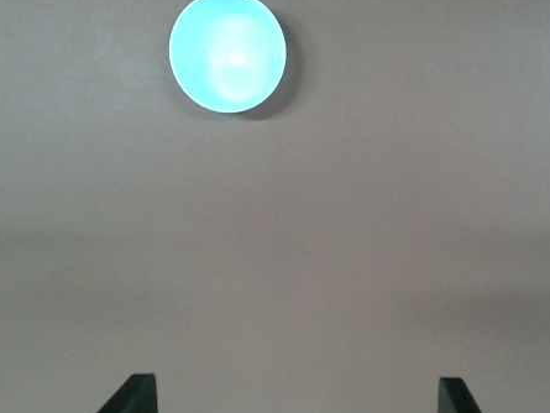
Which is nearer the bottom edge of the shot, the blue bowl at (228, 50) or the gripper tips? The gripper tips
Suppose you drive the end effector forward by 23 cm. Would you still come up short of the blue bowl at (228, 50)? Yes
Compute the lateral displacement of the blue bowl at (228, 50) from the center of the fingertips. Left by 10.2 cm
